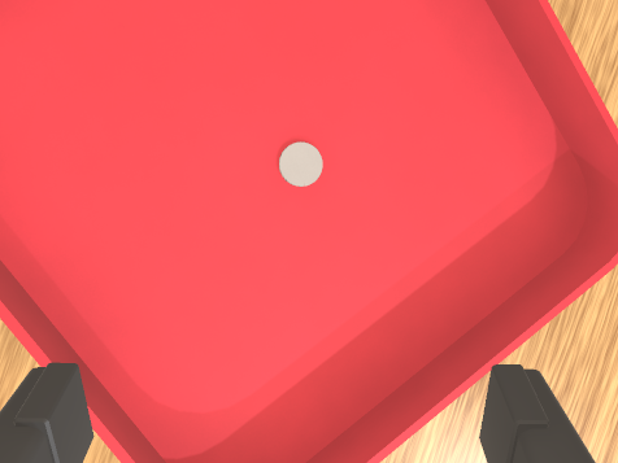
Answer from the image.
Question: How much is the distance from the surface at (314, 87) to the tray seen at (177, 212)? No need to be exact.
Answer: Approximately 0.09 m

Question: How much distance separates the camera from the coin seen at (300, 164)? No need to be exact.
Answer: Approximately 0.28 m

Question: Give me the depth of the tray seen at (177, 212). No need to be exact.
Answer: Approximately 0.27 m

Question: Give me the range from the camera to the surface at (268, 25). No need to be exact.
Answer: Approximately 0.28 m

Question: Please tell me the depth of the surface at (551, 305) as seen from the camera. No need to be exact.
Answer: Approximately 0.29 m

Question: camera to the surface at (473, 276) distance pls
No need to be exact.
Answer: Approximately 0.31 m

